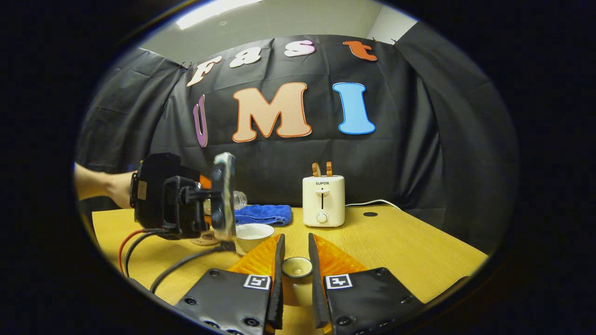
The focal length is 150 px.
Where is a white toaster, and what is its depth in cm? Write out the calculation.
Location: (323, 189)
Edge pixels: (302, 201), (344, 201)
Apparent size = 344 − 302 = 42 px
True size ≈ 12.3 cm
Distance from the camera = focal length × true size / apparent size = 150 × 12.3 / 42 = 43.9 cm
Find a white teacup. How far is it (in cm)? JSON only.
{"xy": [253, 233], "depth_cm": 25.8}
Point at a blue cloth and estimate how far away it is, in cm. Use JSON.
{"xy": [270, 214], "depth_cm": 47.7}
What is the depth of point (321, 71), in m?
0.585
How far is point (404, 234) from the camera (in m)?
0.276
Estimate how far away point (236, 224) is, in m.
0.433
